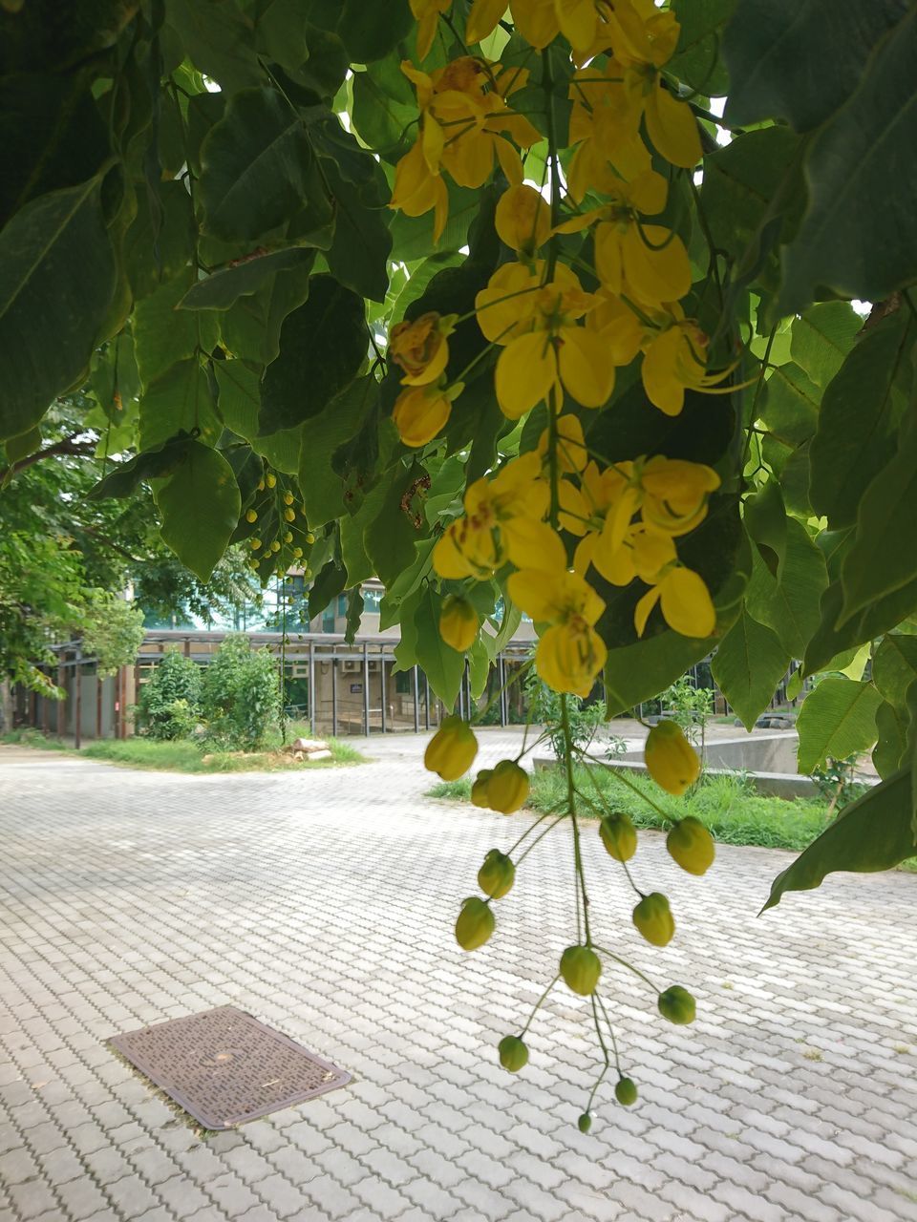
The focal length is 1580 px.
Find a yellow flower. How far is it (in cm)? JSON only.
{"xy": [543, 340], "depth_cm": 60.5}
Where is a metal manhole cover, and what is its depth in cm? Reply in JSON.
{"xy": [226, 1064], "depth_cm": 435.8}
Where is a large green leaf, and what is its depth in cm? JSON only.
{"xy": [314, 354], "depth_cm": 85.3}
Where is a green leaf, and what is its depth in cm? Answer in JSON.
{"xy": [754, 197], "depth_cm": 75.8}
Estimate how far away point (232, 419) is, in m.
1.154
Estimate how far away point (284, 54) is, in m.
0.824
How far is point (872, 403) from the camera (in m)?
0.752
